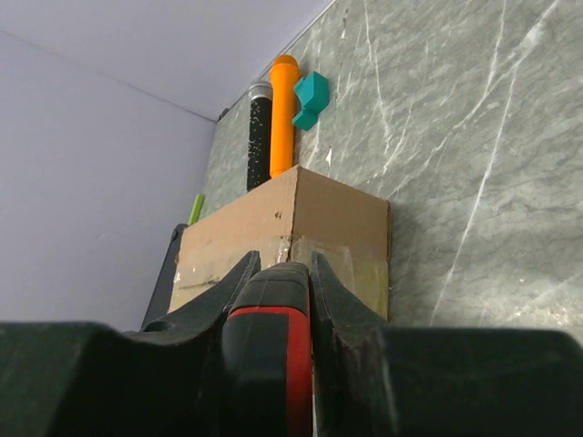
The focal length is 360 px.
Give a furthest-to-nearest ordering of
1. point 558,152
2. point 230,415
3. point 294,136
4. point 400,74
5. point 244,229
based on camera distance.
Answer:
point 294,136
point 400,74
point 244,229
point 558,152
point 230,415

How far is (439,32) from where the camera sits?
0.344 metres

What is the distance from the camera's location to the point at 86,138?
2.589ft

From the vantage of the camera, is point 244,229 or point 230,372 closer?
point 230,372

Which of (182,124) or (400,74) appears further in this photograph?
(182,124)

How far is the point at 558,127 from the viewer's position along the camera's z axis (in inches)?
8.94

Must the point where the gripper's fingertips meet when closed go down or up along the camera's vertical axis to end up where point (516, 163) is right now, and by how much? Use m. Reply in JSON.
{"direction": "up", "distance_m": 0.055}

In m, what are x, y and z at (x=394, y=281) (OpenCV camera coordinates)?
(0.081, 0.055, 0.301)

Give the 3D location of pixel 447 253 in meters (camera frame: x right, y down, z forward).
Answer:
(0.112, 0.028, 0.268)

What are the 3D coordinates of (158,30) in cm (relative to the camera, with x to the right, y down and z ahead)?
(-27.6, -36.9, 70.3)

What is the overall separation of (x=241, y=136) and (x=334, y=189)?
19.79 inches

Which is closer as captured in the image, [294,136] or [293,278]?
[293,278]

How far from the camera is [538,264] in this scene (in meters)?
0.214

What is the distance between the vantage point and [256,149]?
55.6 cm

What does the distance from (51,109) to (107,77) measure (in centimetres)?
15.1

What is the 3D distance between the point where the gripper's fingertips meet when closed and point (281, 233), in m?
0.116

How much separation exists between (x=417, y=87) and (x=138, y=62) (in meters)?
0.688

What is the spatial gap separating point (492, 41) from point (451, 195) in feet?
0.437

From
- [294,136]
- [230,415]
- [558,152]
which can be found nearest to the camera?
[230,415]

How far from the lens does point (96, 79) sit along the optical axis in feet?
2.712

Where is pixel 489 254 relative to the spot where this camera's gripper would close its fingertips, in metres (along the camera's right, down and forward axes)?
(0.135, 0.007, 0.091)

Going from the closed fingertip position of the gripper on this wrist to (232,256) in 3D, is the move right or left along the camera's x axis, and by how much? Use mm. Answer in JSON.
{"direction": "left", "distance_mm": 55}

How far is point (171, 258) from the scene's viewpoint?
68.7 cm

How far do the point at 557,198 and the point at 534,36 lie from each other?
130 millimetres

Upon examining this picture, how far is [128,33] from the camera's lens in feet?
2.342

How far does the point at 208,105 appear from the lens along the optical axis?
0.926 meters

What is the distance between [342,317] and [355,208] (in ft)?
0.717
